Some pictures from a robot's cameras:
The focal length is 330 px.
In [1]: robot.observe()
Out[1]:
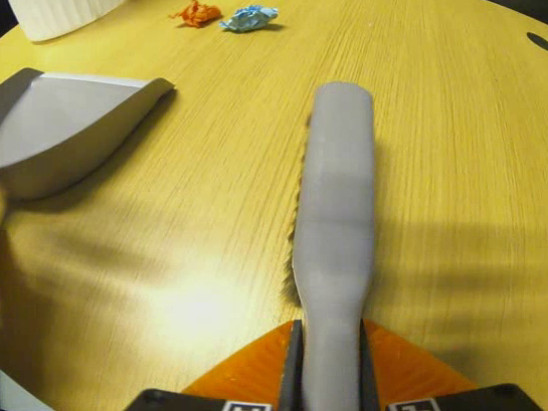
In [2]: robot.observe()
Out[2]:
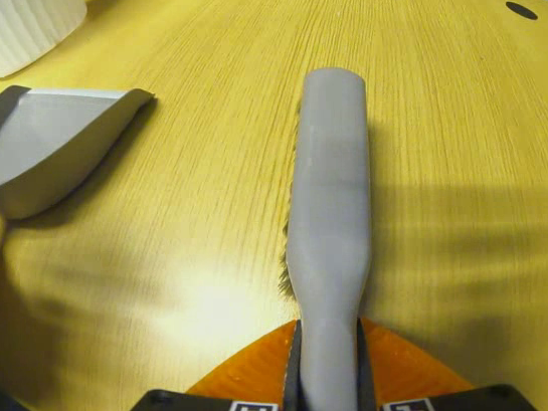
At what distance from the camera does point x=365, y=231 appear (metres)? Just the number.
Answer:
0.13
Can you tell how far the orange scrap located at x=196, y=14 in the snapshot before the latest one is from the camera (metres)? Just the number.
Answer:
0.31
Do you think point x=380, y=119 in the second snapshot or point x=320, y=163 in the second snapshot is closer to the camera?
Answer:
point x=320, y=163 in the second snapshot
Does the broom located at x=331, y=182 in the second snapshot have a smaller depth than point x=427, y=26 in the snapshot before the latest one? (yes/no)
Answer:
yes
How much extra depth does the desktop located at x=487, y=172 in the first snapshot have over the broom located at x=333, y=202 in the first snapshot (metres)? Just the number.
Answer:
0.07
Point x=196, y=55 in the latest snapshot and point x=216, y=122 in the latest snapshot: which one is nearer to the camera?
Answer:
point x=216, y=122 in the latest snapshot
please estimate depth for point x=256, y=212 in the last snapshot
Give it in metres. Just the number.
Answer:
0.20
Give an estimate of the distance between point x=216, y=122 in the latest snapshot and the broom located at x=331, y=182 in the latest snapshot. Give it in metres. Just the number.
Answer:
0.14
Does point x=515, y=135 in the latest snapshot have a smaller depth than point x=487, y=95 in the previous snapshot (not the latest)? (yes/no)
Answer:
yes
